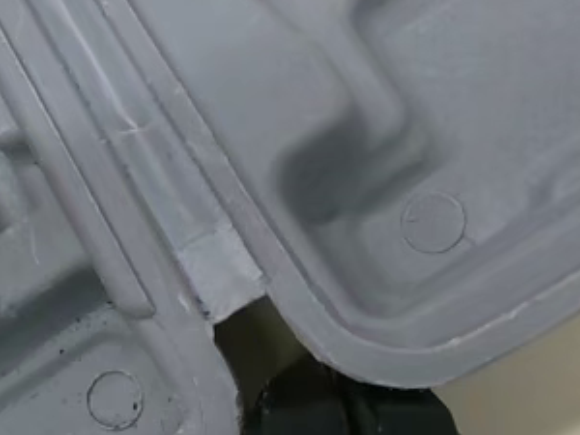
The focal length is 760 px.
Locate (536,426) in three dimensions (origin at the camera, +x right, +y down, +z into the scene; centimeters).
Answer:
(3.1, 2.7, 9.4)

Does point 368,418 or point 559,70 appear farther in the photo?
point 559,70

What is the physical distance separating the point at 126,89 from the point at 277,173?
0.022 metres

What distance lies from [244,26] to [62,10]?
24 mm

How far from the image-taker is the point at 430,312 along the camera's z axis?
0.083 metres

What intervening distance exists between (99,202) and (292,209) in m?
0.023

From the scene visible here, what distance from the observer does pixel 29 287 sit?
9.7cm

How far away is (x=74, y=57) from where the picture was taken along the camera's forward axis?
0.099 meters

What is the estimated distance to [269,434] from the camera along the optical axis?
0.251 ft

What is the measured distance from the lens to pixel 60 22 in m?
0.102

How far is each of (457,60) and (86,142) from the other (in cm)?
5.1

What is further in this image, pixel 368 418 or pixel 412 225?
pixel 412 225

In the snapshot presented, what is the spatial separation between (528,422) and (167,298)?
0.048 metres

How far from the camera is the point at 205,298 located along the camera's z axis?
0.274ft

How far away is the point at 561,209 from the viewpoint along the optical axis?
3.72 inches

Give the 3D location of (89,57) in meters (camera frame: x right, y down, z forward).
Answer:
(-0.026, -0.020, 0.099)

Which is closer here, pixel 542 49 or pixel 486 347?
pixel 486 347

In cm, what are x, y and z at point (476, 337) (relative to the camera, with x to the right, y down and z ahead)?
(2.0, 1.3, 8.0)

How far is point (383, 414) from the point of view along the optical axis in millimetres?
78

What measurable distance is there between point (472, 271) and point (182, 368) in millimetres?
36

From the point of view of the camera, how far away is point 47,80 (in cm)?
9.7
